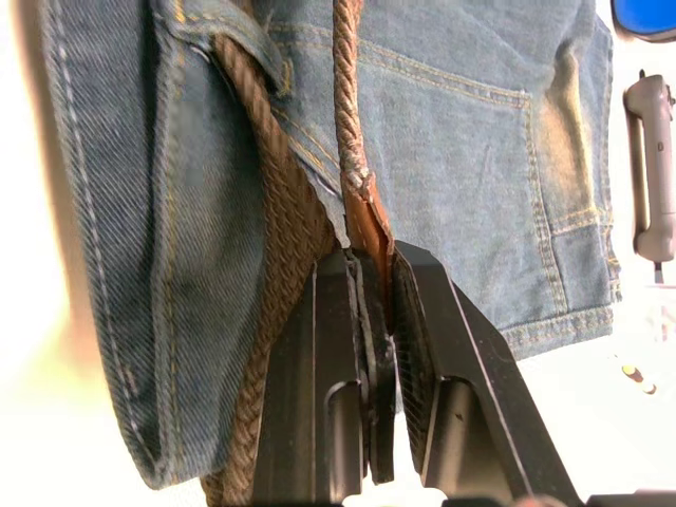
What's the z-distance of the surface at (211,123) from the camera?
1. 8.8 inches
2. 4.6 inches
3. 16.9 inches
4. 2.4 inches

2

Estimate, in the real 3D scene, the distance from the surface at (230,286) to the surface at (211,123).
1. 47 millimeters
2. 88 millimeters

1

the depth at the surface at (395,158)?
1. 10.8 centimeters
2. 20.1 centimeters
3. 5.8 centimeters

2

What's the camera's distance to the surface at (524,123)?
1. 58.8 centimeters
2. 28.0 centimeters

2

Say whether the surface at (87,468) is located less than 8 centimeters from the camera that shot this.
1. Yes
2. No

2

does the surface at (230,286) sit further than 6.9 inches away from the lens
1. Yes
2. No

2

